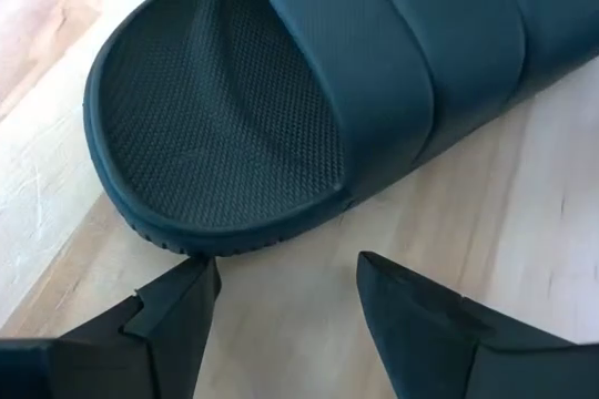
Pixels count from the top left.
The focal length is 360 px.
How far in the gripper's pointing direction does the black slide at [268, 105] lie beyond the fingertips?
2.7 centimeters
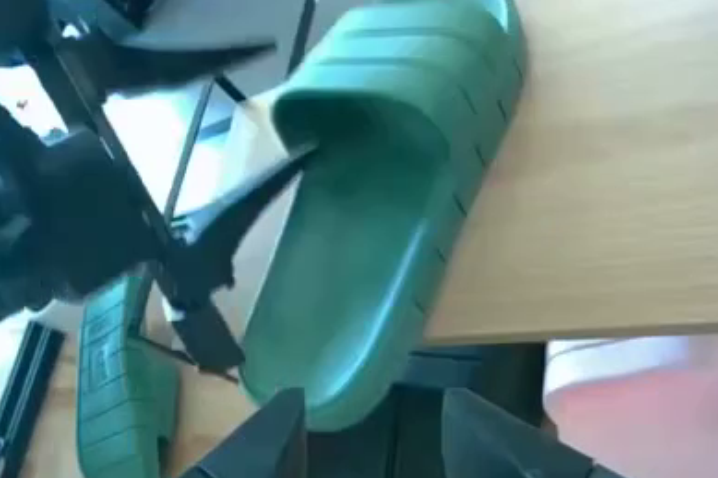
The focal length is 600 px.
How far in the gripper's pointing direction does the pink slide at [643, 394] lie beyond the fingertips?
18.3 centimeters
